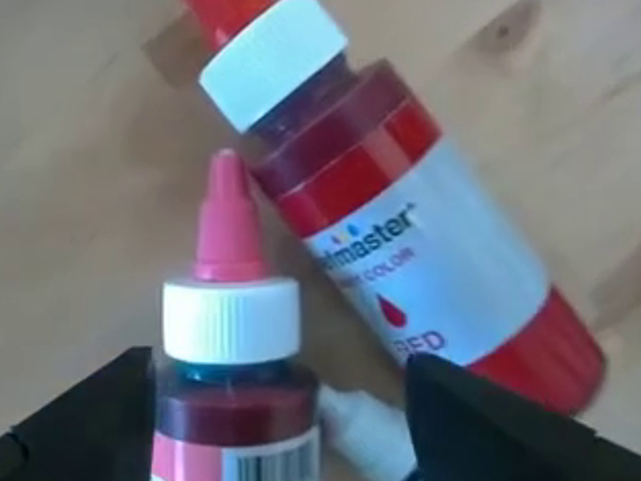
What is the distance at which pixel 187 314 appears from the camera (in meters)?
0.12

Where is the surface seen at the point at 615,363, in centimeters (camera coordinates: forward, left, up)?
(17.0, -7.0, -3.0)

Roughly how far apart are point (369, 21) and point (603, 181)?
0.07 meters

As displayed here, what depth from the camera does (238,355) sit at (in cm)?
11.9

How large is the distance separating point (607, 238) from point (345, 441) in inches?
3.10

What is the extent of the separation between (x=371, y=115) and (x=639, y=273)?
0.09 m

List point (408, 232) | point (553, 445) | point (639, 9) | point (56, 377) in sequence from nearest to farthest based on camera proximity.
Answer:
point (553, 445) < point (408, 232) < point (56, 377) < point (639, 9)

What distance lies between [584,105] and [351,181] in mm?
72

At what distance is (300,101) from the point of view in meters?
0.12

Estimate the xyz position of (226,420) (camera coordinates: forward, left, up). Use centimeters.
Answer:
(11.7, 1.7, -3.2)

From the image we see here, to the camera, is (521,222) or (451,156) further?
(521,222)

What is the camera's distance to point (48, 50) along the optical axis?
0.446 feet

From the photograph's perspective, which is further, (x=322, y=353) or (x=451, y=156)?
(x=322, y=353)

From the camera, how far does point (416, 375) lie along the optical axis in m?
0.10

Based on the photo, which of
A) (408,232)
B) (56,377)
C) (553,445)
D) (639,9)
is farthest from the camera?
(639,9)

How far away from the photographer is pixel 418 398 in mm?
104

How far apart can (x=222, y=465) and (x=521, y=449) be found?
0.195 feet

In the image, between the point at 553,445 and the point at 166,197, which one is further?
the point at 166,197

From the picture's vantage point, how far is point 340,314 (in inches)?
6.05

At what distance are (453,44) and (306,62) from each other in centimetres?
5.0

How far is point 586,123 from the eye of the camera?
0.16 metres

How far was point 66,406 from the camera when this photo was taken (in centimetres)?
7.8

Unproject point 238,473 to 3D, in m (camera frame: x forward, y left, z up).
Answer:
(0.117, 0.015, -0.042)
